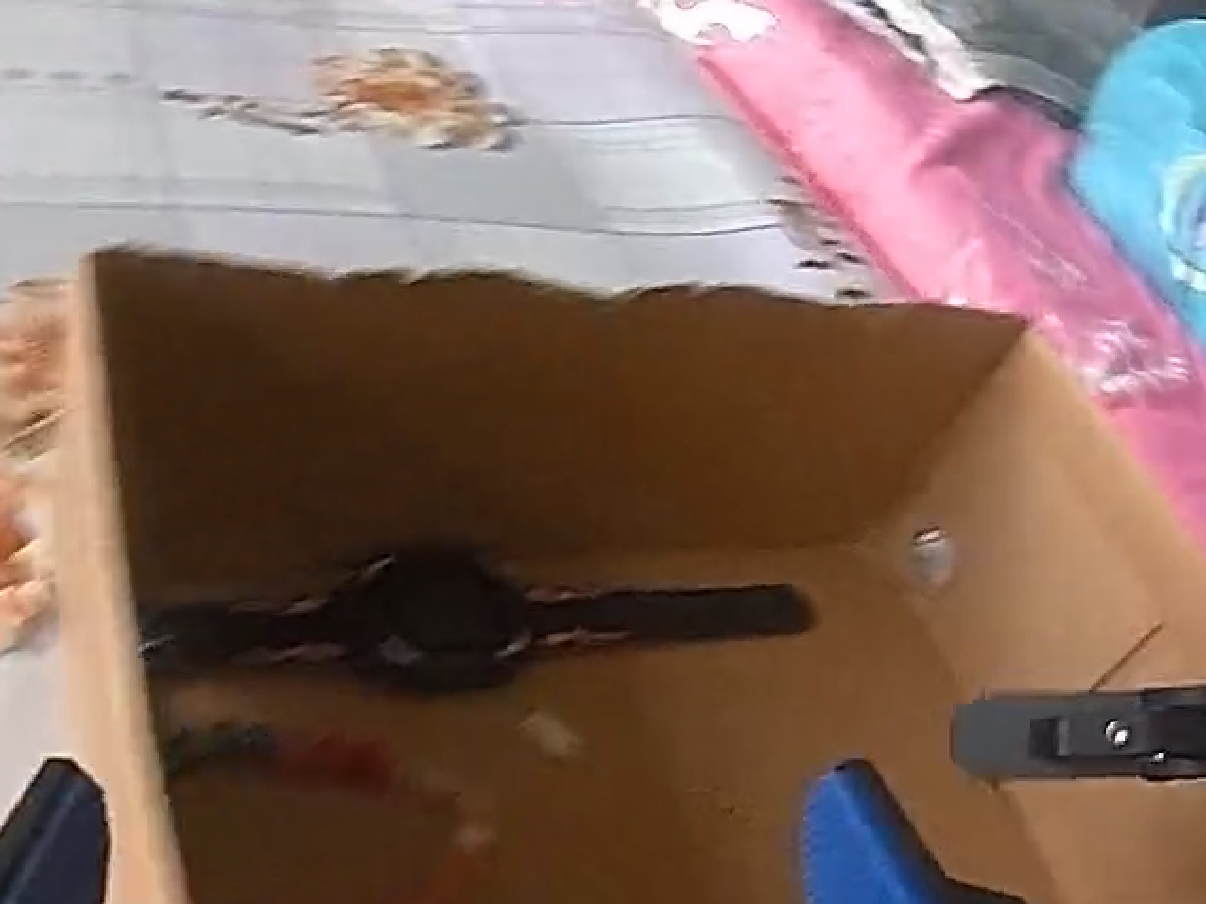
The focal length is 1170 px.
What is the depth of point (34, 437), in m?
0.33
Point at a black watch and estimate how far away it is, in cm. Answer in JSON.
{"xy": [424, 617], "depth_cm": 32.3}
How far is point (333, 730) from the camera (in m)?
0.31
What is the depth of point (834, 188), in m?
0.64
